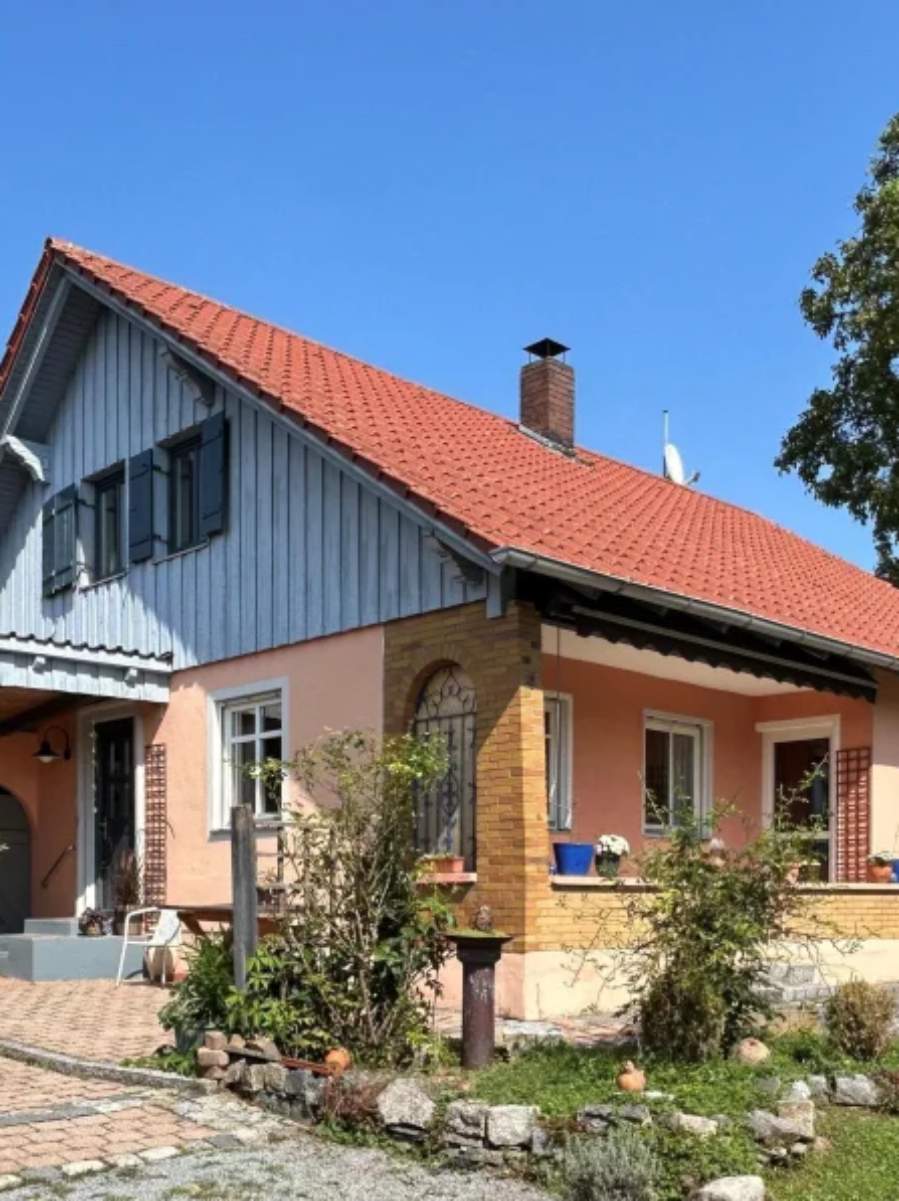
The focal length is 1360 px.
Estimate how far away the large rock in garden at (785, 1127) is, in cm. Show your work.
Opposite edges: (746, 1124), (814, 1135)
True size: about 32.9 cm
Apparent size = sqrt((814 - 746)^2 + (1135 - 1124)^2) = 69 px
Distance from the camera = focal length * true size / apparent size = 1360 * 32.9 / 69 = 648.5 cm
